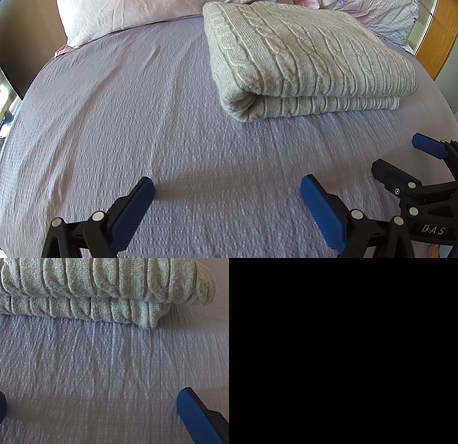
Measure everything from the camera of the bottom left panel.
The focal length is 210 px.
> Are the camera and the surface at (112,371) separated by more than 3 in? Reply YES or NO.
YES.
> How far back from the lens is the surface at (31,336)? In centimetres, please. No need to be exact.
12 cm.
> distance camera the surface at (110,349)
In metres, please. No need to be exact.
0.13 m.
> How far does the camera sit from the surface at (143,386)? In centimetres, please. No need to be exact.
12 cm.
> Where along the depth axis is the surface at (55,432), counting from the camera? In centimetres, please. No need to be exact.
10 cm.
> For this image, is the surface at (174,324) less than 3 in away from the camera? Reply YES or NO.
NO.
